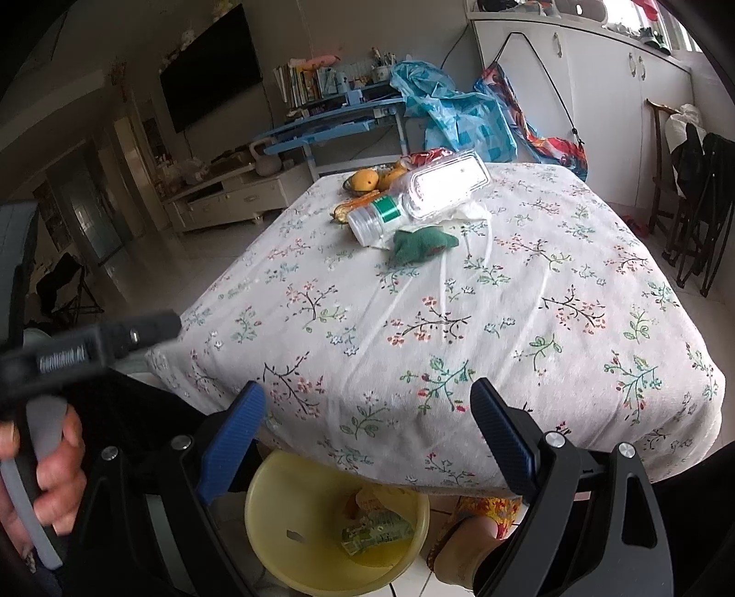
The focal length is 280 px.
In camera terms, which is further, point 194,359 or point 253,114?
point 253,114

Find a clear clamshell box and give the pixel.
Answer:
[448, 184]

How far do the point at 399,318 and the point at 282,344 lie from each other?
0.302ft

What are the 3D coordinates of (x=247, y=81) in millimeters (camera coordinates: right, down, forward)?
(-844, -1594, 1368)

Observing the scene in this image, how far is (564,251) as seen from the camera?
0.225 meters

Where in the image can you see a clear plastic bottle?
[375, 218]

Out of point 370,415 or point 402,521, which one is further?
point 402,521

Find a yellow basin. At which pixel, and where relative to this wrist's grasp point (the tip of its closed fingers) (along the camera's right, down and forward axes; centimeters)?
[271, 528], offset (-12.9, 25.8, 14.7)

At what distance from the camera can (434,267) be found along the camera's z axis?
0.251m

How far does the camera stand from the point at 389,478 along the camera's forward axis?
20.1cm

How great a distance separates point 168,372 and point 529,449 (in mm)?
331

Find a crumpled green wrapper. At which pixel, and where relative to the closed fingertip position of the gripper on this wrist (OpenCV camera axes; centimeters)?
(421, 246), offset (4.6, -9.1, 11.4)

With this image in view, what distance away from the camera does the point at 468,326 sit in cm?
18.7

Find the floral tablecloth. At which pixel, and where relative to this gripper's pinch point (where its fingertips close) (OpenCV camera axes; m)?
(460, 322), offset (0.064, -0.027, 0.064)

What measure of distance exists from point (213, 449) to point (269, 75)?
2.171m

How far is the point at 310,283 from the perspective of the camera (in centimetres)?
27.4

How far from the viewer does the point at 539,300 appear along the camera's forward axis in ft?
0.618

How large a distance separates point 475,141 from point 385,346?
46.65 inches

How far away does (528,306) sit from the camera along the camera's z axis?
0.186 meters

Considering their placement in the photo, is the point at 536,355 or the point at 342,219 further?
the point at 342,219

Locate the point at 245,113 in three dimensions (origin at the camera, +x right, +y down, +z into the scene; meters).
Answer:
(-0.923, -1.473, 1.617)

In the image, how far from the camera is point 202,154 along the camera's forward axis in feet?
6.603
